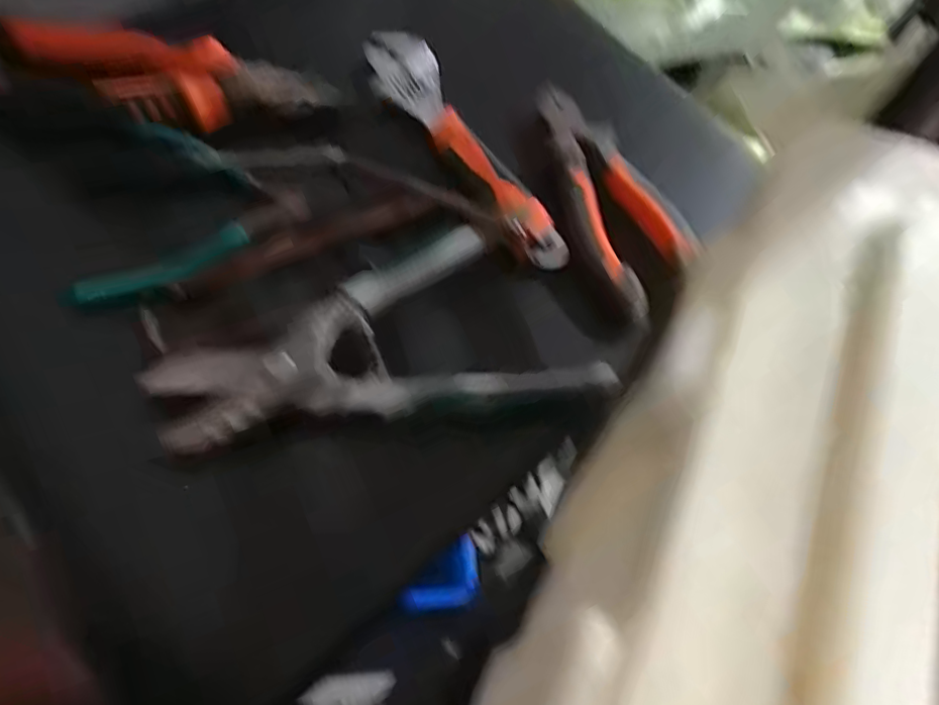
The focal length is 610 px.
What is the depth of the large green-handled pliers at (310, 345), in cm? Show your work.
Opposite edges: (158, 438), (612, 369)
True size across the view ≈ 19.8 cm
Apparent size = sqrt((612 - 158)^2 + (438 - 369)^2) = 459 px
Distance = focal length * true size / apparent size = 610 * 19.8 / 459 = 26.3 cm
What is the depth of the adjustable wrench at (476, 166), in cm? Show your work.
Opposite edges: (374, 31), (545, 270)
True size across the view ≈ 16.3 cm
Apparent size = sqrt((545 - 374)^2 + (270 - 31)^2) = 294 px
Distance = focal length * true size / apparent size = 610 * 16.3 / 294 = 33.8 cm
